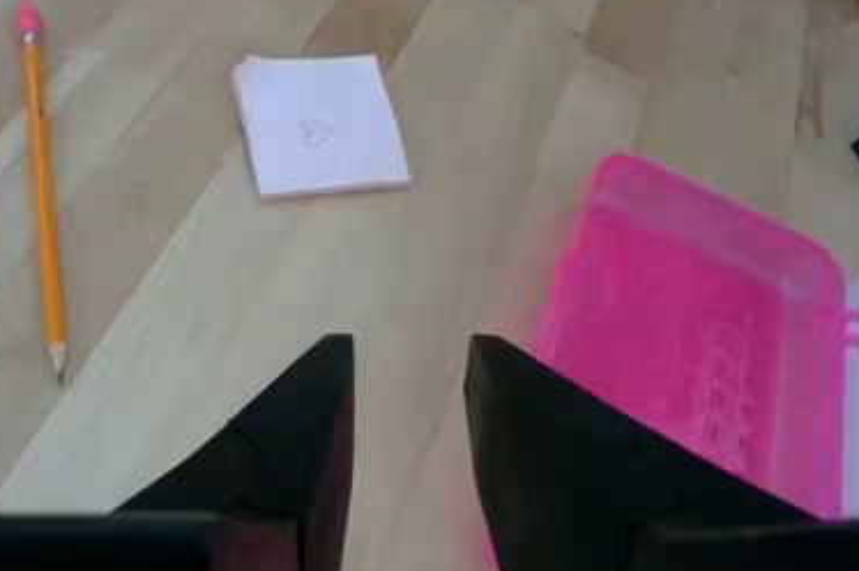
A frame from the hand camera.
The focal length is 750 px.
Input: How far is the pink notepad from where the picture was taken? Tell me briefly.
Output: About 36.9 cm from the camera.
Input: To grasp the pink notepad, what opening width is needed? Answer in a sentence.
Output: I'd say 7.5 cm.
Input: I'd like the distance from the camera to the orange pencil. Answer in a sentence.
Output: It's 37.0 cm away.
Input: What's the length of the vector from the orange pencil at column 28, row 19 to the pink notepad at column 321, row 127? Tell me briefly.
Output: Looks like 15.6 cm.
